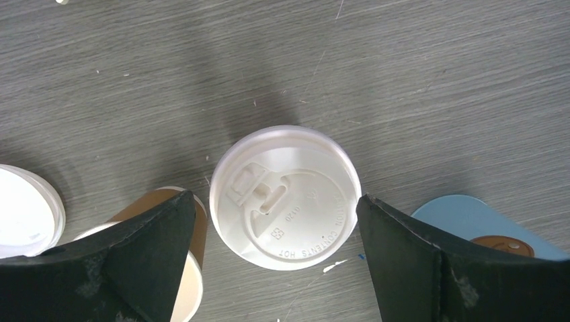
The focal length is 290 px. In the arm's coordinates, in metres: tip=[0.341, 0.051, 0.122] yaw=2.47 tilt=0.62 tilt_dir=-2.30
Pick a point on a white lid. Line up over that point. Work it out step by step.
White lid: at (286, 192)
Spot straight below the gripper: (275, 192)
Gap right in the picture: about 0.006 m
Gap up in the picture: about -0.001 m
Picture right, in the arm's axes = (cos(yaw), sin(yaw)) = (cos(2.47), sin(2.47)) = (-0.783, 0.622)
Picture up, in the arm's axes = (-sin(yaw), cos(yaw)) = (-0.622, -0.783)
Move = gap right * picture right + gap up * picture up = 0.006 * (-0.783, 0.622) + (-0.001) * (-0.622, -0.783) = (-0.004, 0.005) m
New position = tip + move = (0.341, 0.051) + (-0.004, 0.005) = (0.337, 0.056) m
Distance to move = sqrt((-0.004)^2 + 0.005^2) = 0.006 m
Lined up already (within 0.02 m)? 0.006 < 0.02, so yes
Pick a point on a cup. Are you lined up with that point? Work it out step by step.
Cup: at (191, 290)
Spot straight below the gripper: (275, 192)
Gap right in the picture: about -0.053 m
Gap up in the picture: about -0.069 m
Picture right, in the arm's axes = (cos(yaw), sin(yaw)) = (cos(2.47), sin(2.47)) = (-0.783, 0.622)
Picture up, in the arm's axes = (-sin(yaw), cos(yaw)) = (-0.622, -0.783)
Move = gap right * picture right + gap up * picture up = -0.053 * (-0.783, 0.622) + (-0.069) * (-0.622, -0.783) = (0.084, 0.021) m
New position = tip + move = (0.341, 0.051) + (0.084, 0.021) = (0.425, 0.072) m
Distance to move = sqrt(0.084^2 + 0.021^2) = 0.087 m
Lined up (within 0.02 m)? 0.087 >= 0.02, so no
